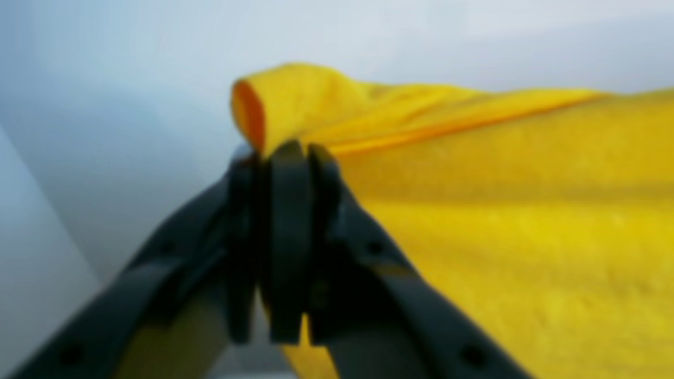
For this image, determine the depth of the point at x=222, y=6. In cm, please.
24.8 cm.
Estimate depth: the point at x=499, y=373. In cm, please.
6.3 cm.
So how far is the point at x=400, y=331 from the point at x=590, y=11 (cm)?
28.3 cm.
